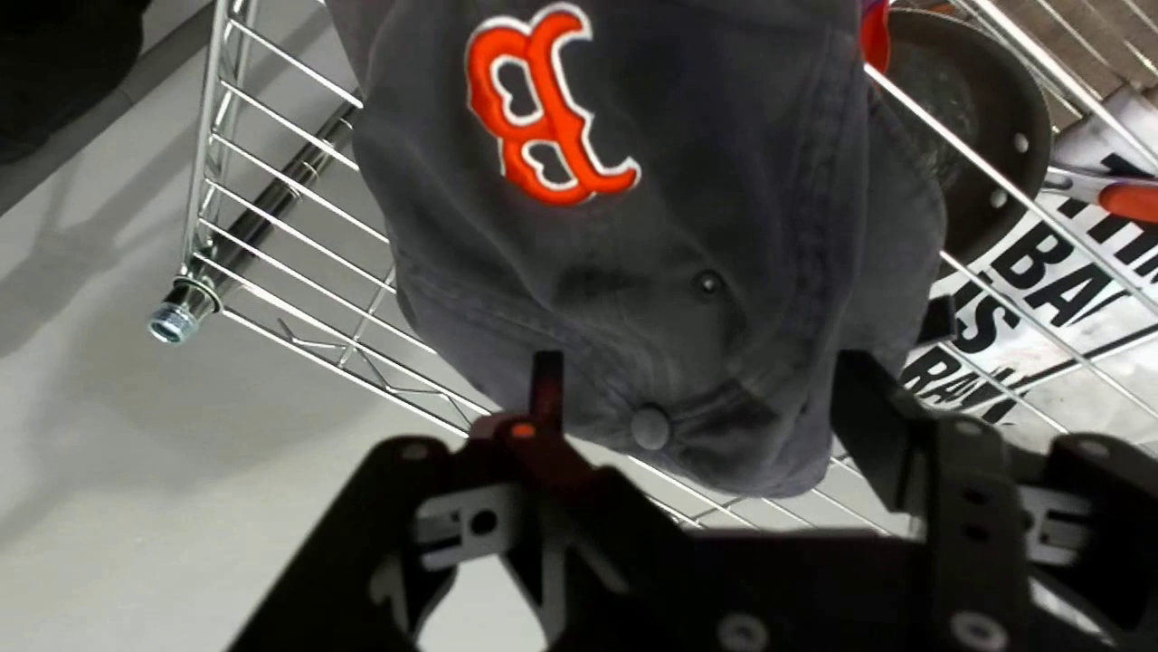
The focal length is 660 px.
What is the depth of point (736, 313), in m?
0.182
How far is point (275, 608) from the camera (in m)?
0.081
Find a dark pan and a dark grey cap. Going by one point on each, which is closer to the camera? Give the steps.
Dark pan: pixel (997, 111), depth ≈ 48.0 cm
Dark grey cap: pixel (615, 272), depth ≈ 19.1 cm
Comparison: 19.1 < 48.0
Closer: dark grey cap
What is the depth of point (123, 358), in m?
0.639
